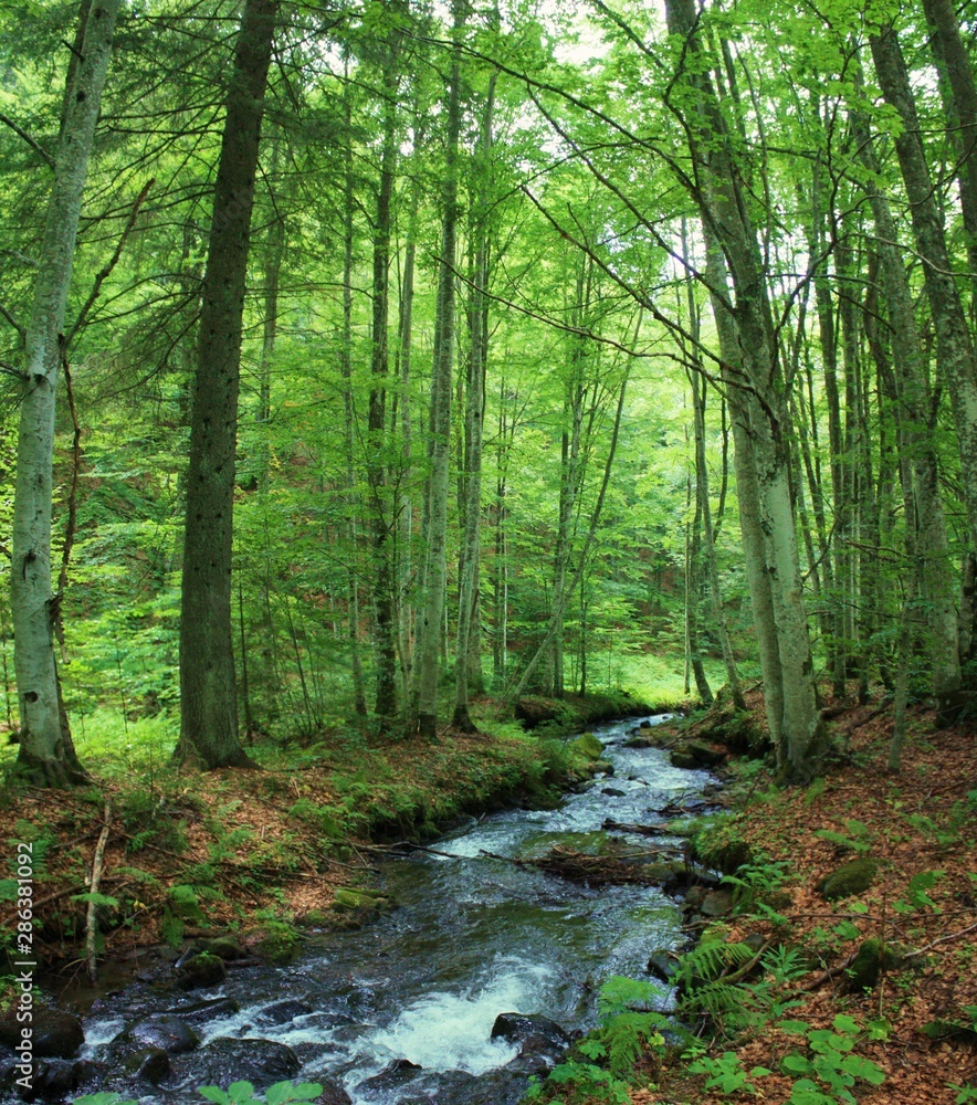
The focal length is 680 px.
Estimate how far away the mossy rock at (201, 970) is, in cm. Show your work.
Edges: (177, 972), (226, 972)
Physical size ≈ 32.2 cm
Size in pixels = 226 − 177 = 49 px
Depth = focal length × physical size / size in pixels = 680 × 32.2 / 49 = 446.9 cm
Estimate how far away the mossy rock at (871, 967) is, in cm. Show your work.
Edges: (851, 988), (896, 951)
Physical size ≈ 29.7 cm
Size in pixels = √((896 − 851)² + (988 − 951)²) = 58 px
Depth = focal length × physical size / size in pixels = 680 × 29.7 / 58 = 348.2 cm
